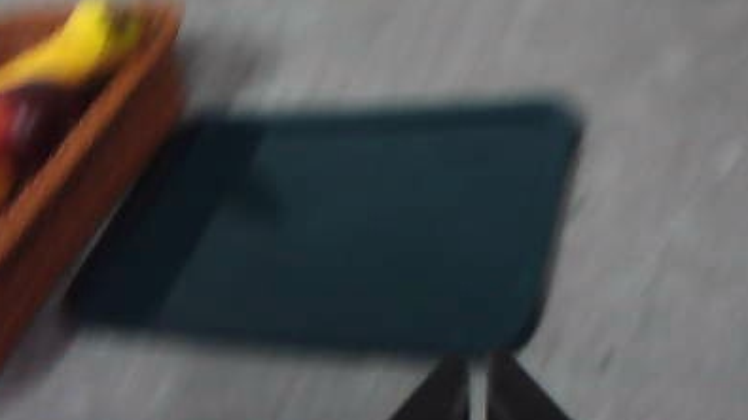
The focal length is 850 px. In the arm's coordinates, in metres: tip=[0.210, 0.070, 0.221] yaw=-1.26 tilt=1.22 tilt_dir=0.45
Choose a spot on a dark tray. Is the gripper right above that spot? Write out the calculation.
Dark tray: at (334, 224)
Where the gripper would land: below the picture
Error right in the picture ~ -0.143 m
Error up in the picture ~ 0.237 m
Picture right, in the arm's axes = (cos(yaw), sin(yaw)) = (cos(-1.26), sin(-1.26)) = (0.306, -0.952)
Picture up, in the arm's axes = (-sin(yaw), cos(yaw)) = (0.952, 0.306)
Move = error right * picture right + error up * picture up = -0.143 * (0.306, -0.952) + 0.237 * (0.952, 0.306) = (0.182, 0.209) m
Goal = tip + move = (0.210, 0.070) + (0.182, 0.209) = (0.392, 0.279) m
Distance to move = sqrt(0.182**2 + 0.209**2) = 0.277 m
Lined up (within 0.02 m)? 0.277 >= 0.02, so no
